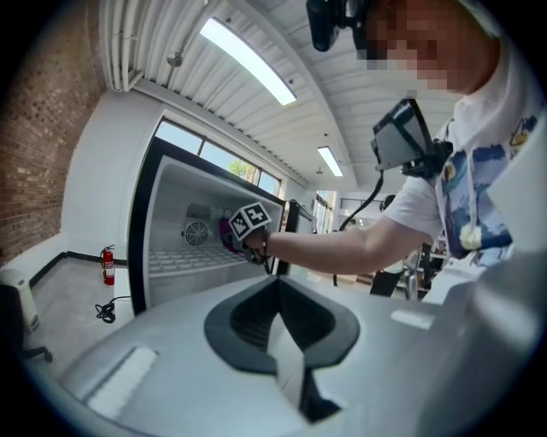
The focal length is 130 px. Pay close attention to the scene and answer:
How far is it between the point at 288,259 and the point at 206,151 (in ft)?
9.184

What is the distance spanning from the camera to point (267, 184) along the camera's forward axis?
3724mm

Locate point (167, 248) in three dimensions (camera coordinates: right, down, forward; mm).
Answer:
(-279, 89, 275)

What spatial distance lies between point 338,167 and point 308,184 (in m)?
2.099

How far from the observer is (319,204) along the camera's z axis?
4578mm

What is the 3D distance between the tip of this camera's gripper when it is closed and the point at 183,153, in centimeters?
19.6

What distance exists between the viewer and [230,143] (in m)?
2.371

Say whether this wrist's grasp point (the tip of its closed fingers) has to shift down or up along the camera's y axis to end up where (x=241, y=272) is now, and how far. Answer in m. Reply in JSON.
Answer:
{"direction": "down", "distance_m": 0.163}

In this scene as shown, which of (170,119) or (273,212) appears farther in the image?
(170,119)

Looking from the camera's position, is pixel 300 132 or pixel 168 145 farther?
pixel 300 132

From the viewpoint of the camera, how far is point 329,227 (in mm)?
4389

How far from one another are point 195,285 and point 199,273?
0.048 meters

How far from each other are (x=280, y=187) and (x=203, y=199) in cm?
371.1

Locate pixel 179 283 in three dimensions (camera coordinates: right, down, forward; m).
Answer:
(-0.305, 0.220, 0.326)

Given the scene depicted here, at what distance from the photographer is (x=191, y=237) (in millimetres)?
340

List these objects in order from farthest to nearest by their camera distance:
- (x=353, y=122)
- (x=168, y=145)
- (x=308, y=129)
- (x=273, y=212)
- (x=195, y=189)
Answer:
(x=308, y=129), (x=353, y=122), (x=273, y=212), (x=195, y=189), (x=168, y=145)

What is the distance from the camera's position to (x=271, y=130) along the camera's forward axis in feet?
7.056

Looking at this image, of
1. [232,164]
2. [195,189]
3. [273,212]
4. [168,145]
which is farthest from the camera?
[232,164]

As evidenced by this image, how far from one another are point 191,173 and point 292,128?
2373 millimetres

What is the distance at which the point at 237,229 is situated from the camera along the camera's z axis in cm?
32.6

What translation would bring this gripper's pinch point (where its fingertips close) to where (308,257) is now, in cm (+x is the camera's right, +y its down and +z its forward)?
(6.5, 3.8, 15.4)

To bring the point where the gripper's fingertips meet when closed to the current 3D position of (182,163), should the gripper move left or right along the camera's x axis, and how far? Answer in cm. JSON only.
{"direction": "left", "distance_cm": 13.5}

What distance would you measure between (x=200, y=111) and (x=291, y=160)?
7.670ft

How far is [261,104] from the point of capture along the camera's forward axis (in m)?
1.556

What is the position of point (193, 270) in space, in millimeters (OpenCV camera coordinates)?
(-162, 111, 221)

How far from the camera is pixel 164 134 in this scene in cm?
159.9

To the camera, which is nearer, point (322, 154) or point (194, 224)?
point (194, 224)
